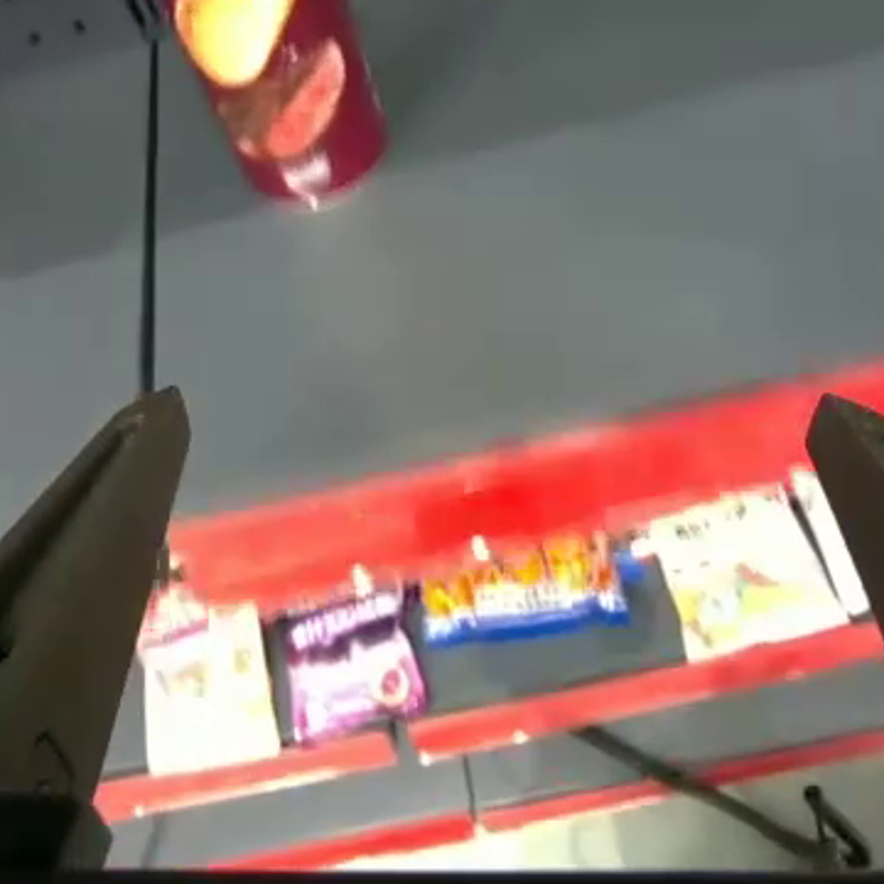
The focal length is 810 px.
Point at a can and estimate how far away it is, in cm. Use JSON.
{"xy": [273, 47], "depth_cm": 28.3}
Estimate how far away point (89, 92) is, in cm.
40.5
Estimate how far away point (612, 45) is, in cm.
35.3
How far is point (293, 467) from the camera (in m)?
0.275
